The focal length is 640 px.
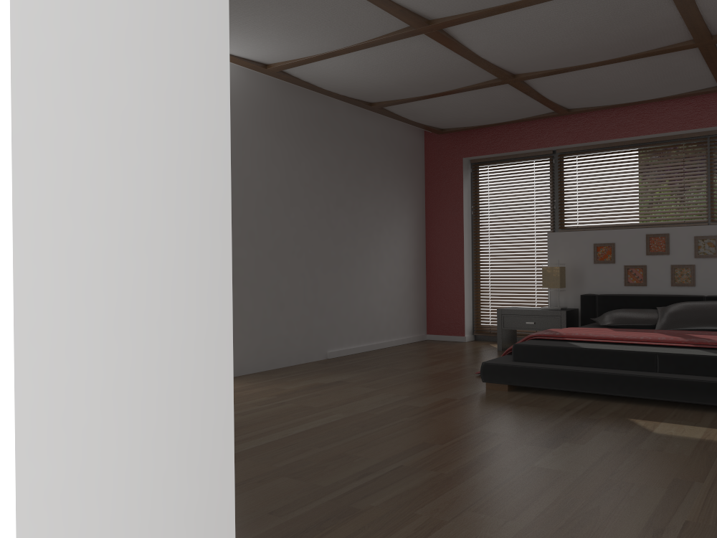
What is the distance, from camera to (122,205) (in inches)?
19.7

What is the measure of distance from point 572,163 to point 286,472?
5.21 metres

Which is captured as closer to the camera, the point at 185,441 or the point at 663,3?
the point at 185,441

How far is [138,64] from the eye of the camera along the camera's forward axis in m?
0.51

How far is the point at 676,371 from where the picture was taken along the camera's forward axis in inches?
150

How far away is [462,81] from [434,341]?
10.6 feet

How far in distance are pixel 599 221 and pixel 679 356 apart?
3.00 metres

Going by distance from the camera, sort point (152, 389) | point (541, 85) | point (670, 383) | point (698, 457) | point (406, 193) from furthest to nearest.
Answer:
point (406, 193) > point (541, 85) > point (670, 383) > point (698, 457) > point (152, 389)

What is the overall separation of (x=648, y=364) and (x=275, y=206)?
314 cm

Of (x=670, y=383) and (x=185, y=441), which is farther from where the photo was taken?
(x=670, y=383)

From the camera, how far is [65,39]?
46 cm

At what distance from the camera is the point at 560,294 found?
6.53 metres

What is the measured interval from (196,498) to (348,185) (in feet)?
19.2

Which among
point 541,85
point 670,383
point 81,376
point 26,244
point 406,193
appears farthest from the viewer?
point 406,193

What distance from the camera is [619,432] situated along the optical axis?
10.5 feet

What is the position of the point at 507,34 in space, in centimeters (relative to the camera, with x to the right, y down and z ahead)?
(96, -152, 411)

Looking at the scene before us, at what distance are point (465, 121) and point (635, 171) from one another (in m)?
1.76

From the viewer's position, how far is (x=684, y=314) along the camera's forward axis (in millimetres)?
5146

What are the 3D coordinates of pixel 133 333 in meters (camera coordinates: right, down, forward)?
(-0.18, 0.05, 0.51)

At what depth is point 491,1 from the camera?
3624mm

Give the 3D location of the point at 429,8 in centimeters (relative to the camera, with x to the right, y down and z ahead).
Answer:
(42, -154, 376)

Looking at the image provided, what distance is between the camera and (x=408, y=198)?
7.25 meters

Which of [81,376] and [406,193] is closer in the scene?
[81,376]
